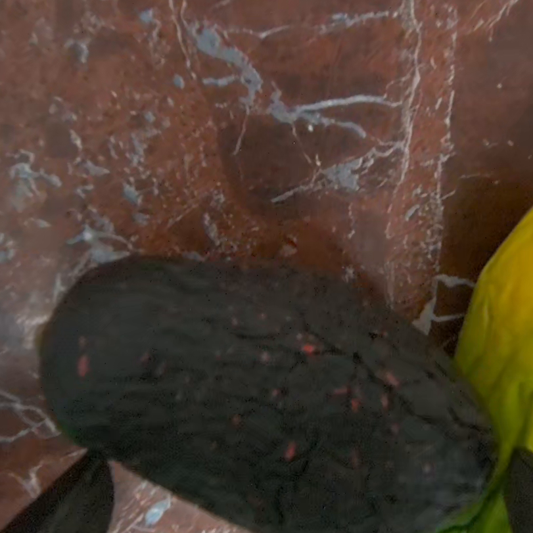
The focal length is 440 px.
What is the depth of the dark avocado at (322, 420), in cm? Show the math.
Actual size ~ 8.4 cm
Edges: (69, 289), (476, 500)
Apparent size = sqrt((476 - 69)**2 + (500 - 289)**2) = 458 px
Distance from the camera = focal length * actual size / apparent size = 440 * 8.4 / 458 = 8.1 cm
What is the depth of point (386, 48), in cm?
11.7
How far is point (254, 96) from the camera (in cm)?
11.1
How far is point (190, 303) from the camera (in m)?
0.08
